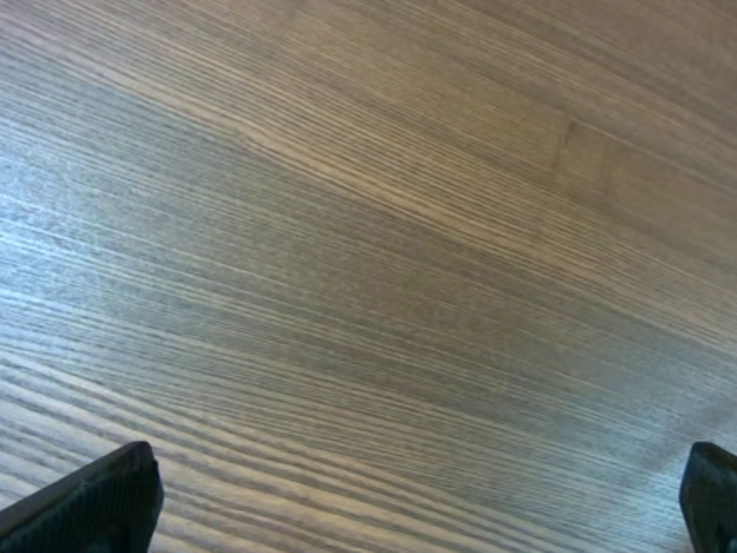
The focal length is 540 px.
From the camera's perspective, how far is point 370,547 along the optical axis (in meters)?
0.235

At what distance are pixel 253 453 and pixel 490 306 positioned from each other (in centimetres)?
13.1

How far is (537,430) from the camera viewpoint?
0.263 m

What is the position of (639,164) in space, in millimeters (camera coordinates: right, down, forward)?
(165, -68, 315)

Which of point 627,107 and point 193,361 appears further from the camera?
point 627,107

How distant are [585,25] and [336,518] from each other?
317mm

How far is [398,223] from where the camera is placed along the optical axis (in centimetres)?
27.2

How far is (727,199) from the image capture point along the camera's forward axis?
324 millimetres

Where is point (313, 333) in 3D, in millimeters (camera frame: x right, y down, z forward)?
(-24, 26, 251)

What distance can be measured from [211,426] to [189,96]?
152 mm

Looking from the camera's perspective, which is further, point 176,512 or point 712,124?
point 712,124

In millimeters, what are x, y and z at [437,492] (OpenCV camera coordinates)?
(32, 99, 246)

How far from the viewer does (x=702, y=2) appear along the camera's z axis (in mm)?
360

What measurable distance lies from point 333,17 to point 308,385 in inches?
7.53

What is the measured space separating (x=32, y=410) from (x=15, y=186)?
92mm

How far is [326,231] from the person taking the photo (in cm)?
26.3

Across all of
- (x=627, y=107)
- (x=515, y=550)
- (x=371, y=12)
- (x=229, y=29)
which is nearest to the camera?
(x=515, y=550)

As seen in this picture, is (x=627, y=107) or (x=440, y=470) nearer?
(x=440, y=470)

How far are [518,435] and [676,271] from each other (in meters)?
0.142

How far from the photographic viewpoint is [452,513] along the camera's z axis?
0.246 meters

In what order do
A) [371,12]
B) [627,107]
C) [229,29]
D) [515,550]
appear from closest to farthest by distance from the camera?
[515,550] < [229,29] < [371,12] < [627,107]

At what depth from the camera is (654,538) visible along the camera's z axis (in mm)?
263

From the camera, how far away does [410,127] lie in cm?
28.6
